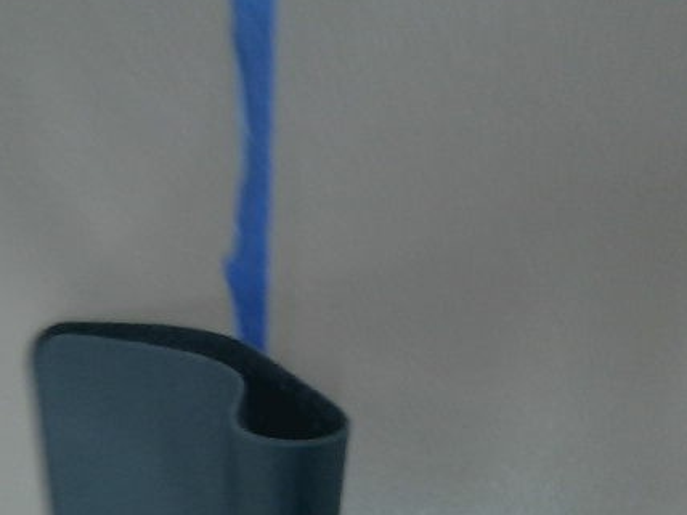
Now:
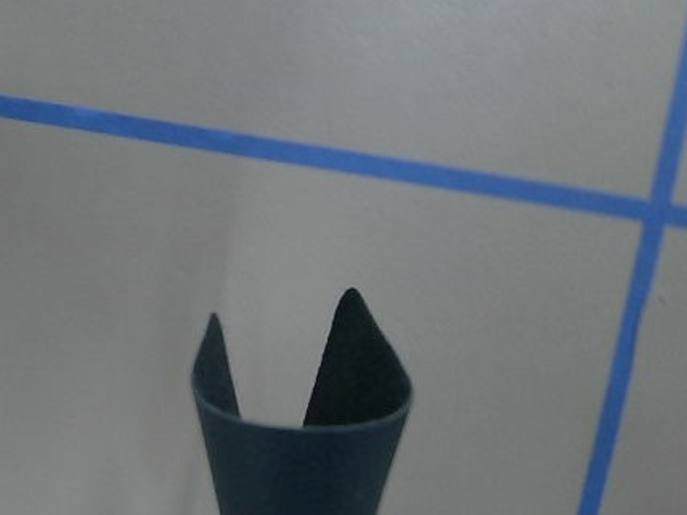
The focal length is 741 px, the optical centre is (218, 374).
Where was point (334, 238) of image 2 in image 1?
out of view
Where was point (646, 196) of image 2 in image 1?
out of view
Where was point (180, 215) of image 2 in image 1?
out of view
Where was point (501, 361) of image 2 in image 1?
out of view
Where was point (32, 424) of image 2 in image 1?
out of view
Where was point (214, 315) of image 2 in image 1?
out of view
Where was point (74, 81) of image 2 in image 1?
out of view
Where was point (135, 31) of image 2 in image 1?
out of view
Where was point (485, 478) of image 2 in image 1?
out of view
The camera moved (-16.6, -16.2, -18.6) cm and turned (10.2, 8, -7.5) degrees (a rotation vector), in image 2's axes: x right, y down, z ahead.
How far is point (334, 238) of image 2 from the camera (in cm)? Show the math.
Match in image 1: out of view, so can't triangulate
Depth: about 34.7 cm
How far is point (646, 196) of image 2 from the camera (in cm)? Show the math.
Match in image 1: out of view, so can't triangulate
Depth: about 33.9 cm
